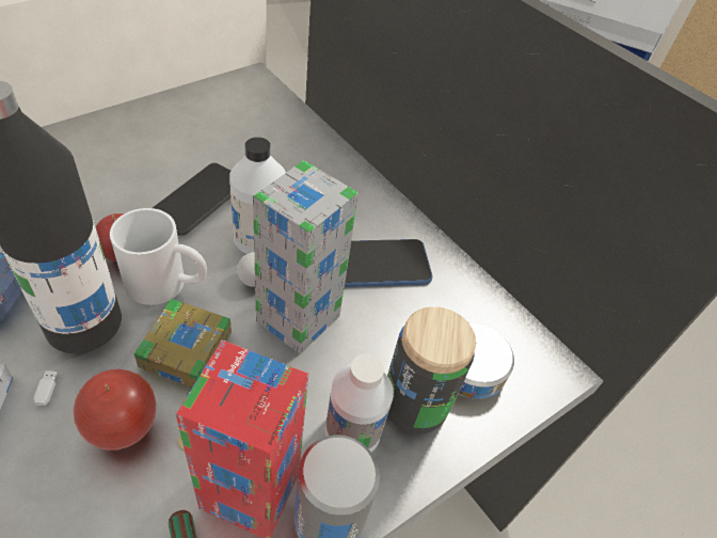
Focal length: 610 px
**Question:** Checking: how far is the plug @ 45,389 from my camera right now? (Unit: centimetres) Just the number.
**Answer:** 61.9

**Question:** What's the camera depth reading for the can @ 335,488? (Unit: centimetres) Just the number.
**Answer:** 47.8

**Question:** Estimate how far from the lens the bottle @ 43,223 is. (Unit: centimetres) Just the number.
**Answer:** 51.5

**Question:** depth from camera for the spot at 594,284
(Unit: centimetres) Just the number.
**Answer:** 83.3

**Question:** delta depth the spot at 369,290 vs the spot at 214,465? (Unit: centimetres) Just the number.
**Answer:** 30.1

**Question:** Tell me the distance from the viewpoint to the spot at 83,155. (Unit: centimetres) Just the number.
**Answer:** 87.9

